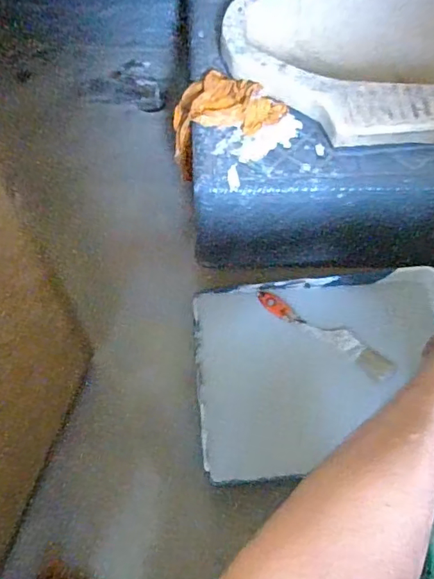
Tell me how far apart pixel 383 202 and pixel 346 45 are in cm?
32.9

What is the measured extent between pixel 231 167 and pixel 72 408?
393 mm

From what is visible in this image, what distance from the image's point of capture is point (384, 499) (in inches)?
9.34

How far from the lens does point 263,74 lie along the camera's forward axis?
69.8 cm

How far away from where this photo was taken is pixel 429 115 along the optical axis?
65.0 centimetres

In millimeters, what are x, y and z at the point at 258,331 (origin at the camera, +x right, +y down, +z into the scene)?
(60, 62, 721)

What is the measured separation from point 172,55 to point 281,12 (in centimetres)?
33.6

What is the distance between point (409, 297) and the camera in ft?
2.403

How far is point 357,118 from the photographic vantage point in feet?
2.131

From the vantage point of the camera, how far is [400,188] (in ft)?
2.228

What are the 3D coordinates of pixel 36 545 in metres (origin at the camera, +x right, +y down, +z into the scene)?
(-0.226, 0.321, 0.608)

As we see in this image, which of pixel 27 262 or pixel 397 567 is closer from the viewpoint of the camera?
pixel 397 567

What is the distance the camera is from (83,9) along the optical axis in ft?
3.204

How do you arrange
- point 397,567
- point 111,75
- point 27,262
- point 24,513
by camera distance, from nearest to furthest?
point 397,567 → point 27,262 → point 24,513 → point 111,75

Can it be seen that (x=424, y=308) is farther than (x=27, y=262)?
Yes

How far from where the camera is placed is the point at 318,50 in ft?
2.710

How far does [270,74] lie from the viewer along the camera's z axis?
693 millimetres

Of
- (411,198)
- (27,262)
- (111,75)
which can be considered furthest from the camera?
(111,75)

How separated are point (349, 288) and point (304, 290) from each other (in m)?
0.068

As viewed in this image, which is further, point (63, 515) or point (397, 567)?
point (63, 515)

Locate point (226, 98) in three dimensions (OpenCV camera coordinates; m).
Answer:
(0.014, -0.266, 0.700)

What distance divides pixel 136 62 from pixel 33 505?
0.858 metres
